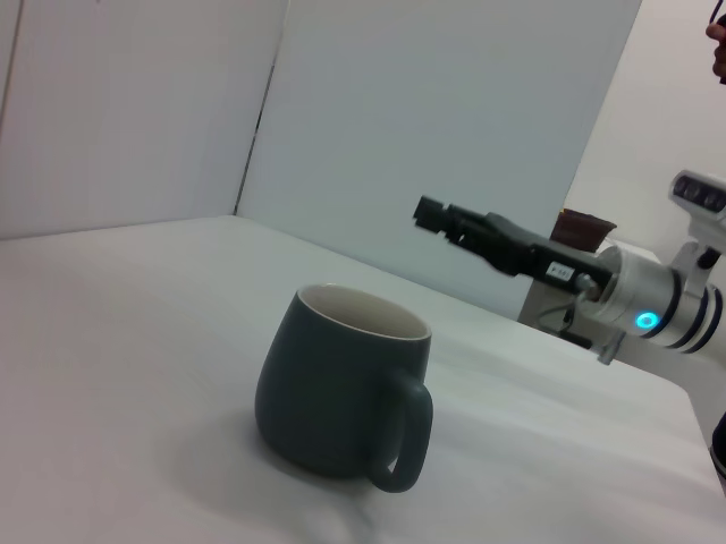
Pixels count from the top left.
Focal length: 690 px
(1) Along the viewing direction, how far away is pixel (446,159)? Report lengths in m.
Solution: That's 0.818 m.
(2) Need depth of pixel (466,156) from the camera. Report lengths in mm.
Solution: It's 809 mm away.
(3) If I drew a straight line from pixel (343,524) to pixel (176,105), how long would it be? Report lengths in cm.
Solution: Around 50.7 cm, point to point.
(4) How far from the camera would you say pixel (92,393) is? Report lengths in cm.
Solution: About 39.2 cm from the camera.
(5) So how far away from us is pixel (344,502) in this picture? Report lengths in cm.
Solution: Around 36.0 cm.
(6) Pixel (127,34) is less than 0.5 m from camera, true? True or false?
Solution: False
